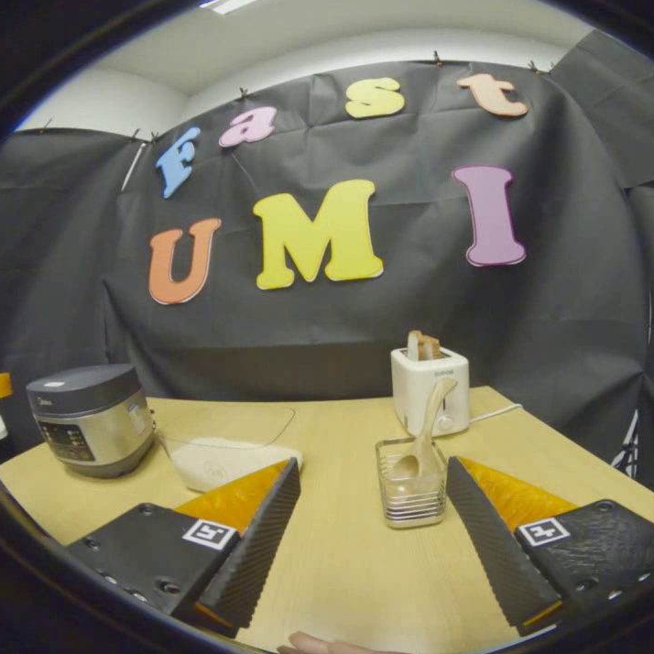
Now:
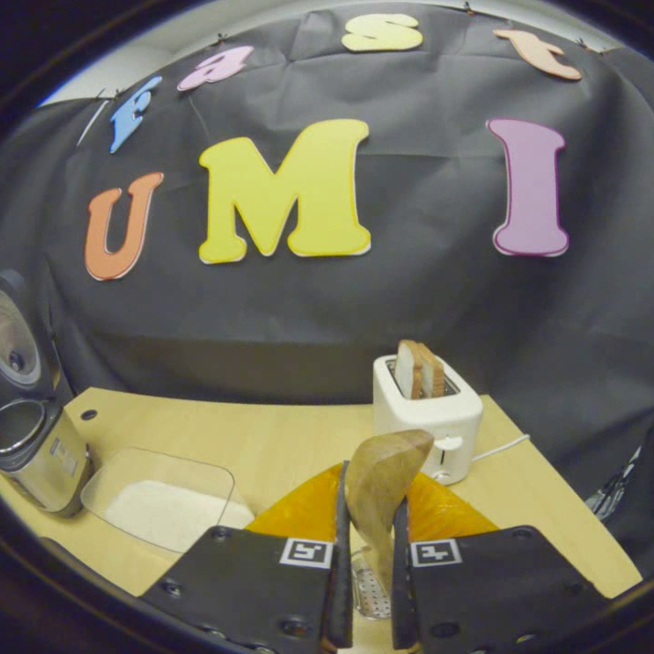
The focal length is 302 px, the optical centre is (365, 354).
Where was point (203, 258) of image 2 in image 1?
[260, 285]
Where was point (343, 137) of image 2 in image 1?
[358, 194]
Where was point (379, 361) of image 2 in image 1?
[395, 351]
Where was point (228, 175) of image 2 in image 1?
[277, 223]
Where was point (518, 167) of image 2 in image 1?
[478, 202]
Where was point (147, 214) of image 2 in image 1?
[210, 252]
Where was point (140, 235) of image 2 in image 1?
[204, 268]
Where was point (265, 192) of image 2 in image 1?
[306, 236]
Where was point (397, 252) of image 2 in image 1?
[402, 272]
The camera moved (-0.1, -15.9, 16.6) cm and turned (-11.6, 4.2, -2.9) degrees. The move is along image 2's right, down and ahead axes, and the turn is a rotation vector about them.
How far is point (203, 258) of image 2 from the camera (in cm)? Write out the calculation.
In image 1: (260, 285)
Lens distortion: too large to triangulate
Depth ≈ 51.2 cm
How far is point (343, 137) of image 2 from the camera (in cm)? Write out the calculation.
In image 1: (358, 194)
Lens distortion: too large to triangulate
Depth ≈ 40.6 cm
